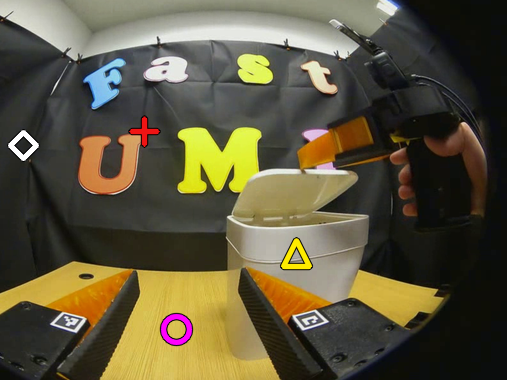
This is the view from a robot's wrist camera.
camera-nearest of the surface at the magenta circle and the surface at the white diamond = surface at the magenta circle
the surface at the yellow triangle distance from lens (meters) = 0.210
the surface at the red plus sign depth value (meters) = 0.701
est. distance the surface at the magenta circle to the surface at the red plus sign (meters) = 0.779
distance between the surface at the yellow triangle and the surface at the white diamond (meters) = 1.014
